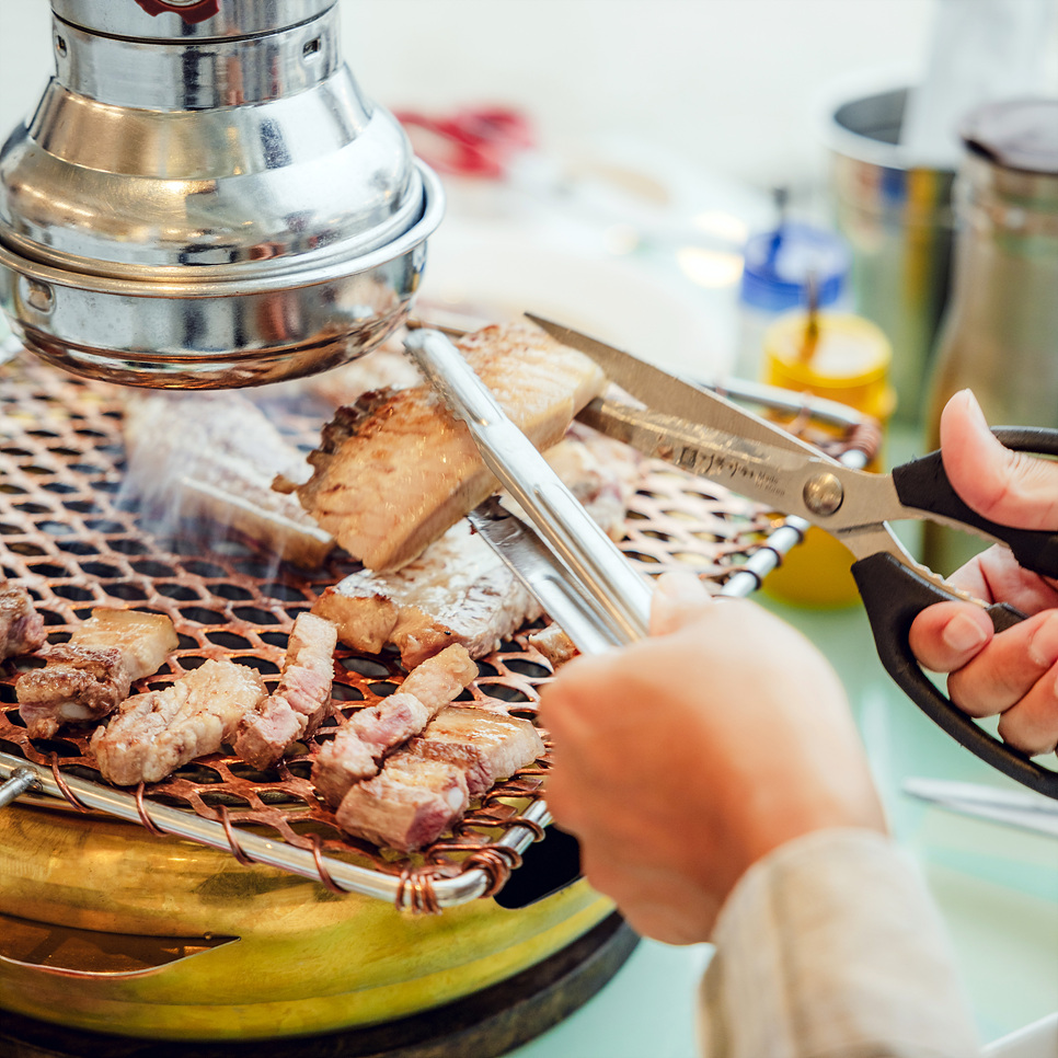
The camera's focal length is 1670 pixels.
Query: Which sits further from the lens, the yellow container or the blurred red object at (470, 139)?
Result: blurred red object
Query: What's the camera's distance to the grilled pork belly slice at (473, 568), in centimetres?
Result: 60.1
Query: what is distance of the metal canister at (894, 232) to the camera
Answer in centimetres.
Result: 82.6
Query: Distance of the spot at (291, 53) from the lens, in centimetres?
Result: 53.7
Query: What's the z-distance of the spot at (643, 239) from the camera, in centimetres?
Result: 97.2
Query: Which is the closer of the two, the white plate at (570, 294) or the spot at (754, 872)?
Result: spot at (754, 872)
